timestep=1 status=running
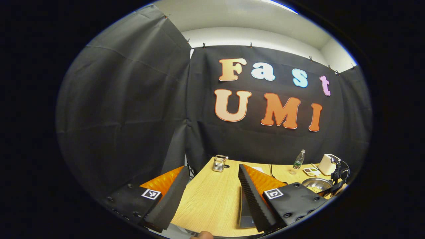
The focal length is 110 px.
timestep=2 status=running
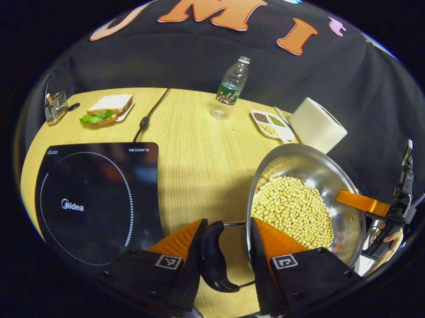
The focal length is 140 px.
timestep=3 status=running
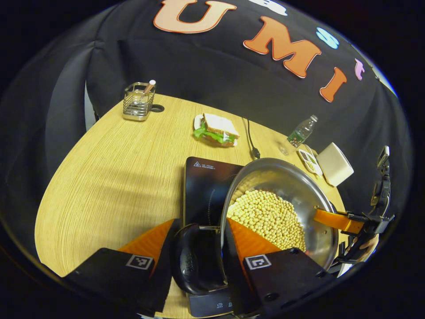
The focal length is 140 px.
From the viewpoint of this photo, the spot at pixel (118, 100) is 21.6 inches away.
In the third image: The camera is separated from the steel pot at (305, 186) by 9.4 inches.
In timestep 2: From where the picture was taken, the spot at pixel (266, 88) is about 18.5 inches away.
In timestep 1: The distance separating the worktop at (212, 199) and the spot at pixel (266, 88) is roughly 38.9 inches.
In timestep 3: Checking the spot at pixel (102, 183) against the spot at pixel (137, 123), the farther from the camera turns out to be the spot at pixel (137, 123).
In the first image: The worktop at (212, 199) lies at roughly 14.7 inches from the camera.
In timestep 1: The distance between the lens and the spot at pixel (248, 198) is 3.0 inches.
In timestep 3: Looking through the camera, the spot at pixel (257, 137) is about 20.5 inches away.
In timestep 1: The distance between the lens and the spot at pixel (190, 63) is 41.3 inches.
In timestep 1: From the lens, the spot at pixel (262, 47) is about 31.5 inches away.
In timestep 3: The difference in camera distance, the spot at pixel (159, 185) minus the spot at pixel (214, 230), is 4.3 inches.
